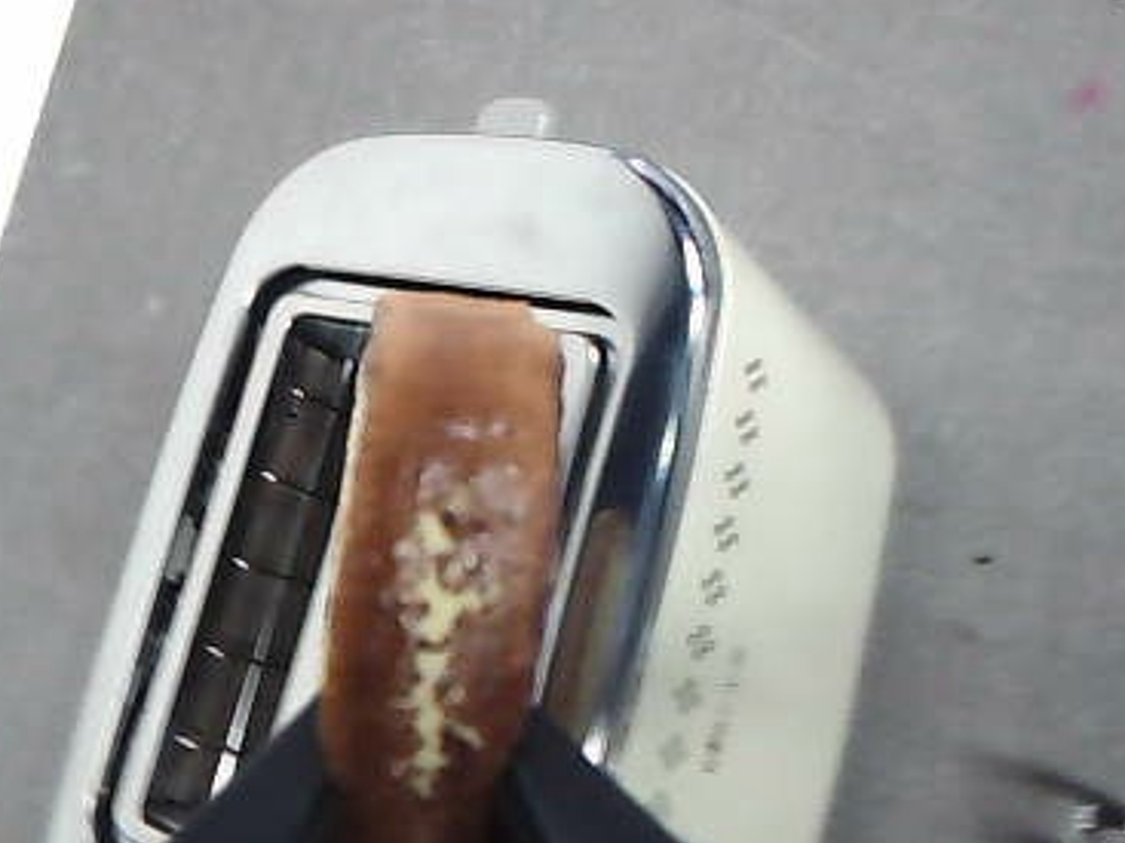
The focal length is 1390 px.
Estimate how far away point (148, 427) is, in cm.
66.0
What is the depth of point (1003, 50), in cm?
48.5
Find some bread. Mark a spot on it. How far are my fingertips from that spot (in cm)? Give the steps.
Where the fingertips would meet: at (417, 715), depth ≈ 13.3 cm
Bread: at (439, 544), depth ≈ 10.3 cm
Ahead = object depth - fingertip depth = 10.3 - 13.3 = -3.0 cm
Right of the fingertips ≈ 0.2 cm
Down from the fingertips ≈ -1.9 cm
Total distance = √(ahead² + right² + down²) = √((-3.0)² + 0.2² + (-1.9)²) = 3.6 cm
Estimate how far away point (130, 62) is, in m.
0.745
